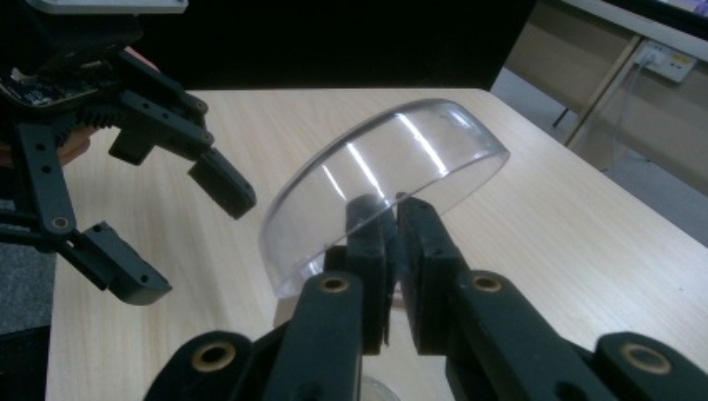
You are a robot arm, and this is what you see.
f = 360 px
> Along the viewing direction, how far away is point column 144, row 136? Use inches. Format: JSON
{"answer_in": 7.5}
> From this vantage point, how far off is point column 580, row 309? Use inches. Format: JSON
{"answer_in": 11.5}
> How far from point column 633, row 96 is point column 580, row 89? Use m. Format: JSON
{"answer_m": 0.161}
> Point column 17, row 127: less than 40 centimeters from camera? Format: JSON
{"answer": true}
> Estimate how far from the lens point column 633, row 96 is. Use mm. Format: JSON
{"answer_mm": 1169}
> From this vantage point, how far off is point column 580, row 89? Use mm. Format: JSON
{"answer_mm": 1278}
